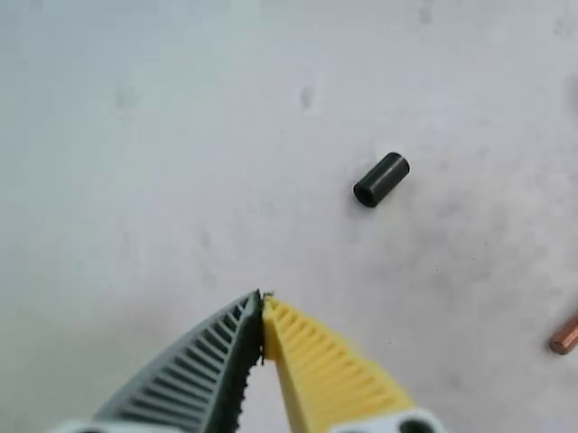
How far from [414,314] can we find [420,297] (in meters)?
0.010

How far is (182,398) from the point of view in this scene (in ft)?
0.280

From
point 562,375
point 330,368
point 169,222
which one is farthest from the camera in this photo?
point 169,222

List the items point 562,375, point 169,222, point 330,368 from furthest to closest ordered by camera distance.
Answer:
point 169,222, point 562,375, point 330,368

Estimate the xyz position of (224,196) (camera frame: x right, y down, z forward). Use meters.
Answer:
(-0.044, -0.015, 0.266)

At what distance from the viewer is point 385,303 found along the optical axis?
0.223 m

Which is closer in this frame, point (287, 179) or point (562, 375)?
point (562, 375)

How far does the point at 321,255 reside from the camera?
0.240 metres

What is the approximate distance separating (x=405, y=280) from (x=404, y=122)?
119mm

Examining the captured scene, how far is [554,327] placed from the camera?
0.689 ft

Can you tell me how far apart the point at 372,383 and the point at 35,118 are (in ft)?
1.107

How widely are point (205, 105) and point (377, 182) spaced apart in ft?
0.489

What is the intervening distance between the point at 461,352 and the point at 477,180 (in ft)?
0.357

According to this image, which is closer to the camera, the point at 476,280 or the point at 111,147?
the point at 476,280

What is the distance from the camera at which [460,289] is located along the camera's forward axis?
0.224 m

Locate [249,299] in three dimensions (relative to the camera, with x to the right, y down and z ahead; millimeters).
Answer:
(-12, 24, 120)

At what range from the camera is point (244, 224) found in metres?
0.255

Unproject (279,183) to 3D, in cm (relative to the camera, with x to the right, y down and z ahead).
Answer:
(-0.8, -2.4, 26.8)

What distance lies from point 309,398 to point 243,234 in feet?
0.555

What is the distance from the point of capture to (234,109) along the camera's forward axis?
307 mm

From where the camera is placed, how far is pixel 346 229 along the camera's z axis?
248mm

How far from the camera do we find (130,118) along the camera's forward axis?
1.012ft

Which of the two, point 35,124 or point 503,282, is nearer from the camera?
point 503,282
